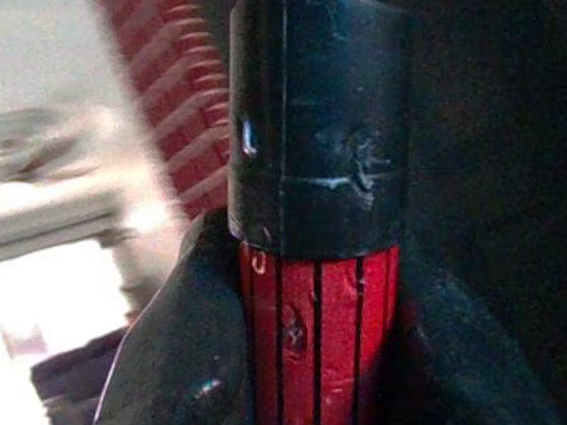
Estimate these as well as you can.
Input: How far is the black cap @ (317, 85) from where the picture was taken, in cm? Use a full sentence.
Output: The estimated depth of the black cap @ (317, 85) from the camera is 5.7 centimeters.
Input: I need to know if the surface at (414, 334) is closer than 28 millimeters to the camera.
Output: no
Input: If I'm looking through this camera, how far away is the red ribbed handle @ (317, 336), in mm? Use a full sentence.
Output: The distance from the camera to the red ribbed handle @ (317, 336) is 63 millimeters.
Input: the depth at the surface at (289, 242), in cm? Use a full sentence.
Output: The distance between the lens and the surface at (289, 242) is 6.0 centimeters.
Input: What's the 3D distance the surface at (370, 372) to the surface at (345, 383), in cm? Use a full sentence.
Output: Between the surface at (370, 372) and the surface at (345, 383), the distance is 0.3 centimeters.
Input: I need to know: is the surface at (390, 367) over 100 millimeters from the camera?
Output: no
